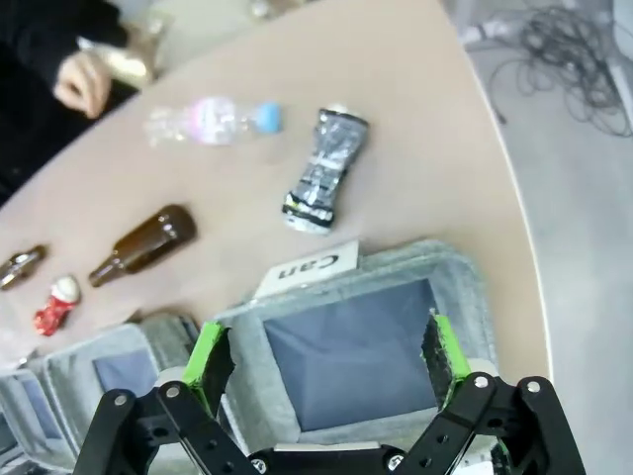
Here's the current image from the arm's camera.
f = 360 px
Query: Identify whichever of point (468,343) and point (45,346) lies farther from the camera. Answer in a sentence.
Result: Depth comparison of point (468,343) and point (45,346): the farther is point (45,346).
Query: Depth of point (226,69) from the viewer? Answer in a sentence.
Result: The distance from the camera to point (226,69) comes out to 42.4 cm.
Query: how far between point (226,69) and point (468,343)
Answer in a sentence.
Result: From point (226,69) to point (468,343) it is 43.9 cm.
Query: Compute the depth of point (403,193) in camera coordinates. Answer in a sentence.
Result: From the lens, point (403,193) is about 38.5 cm away.
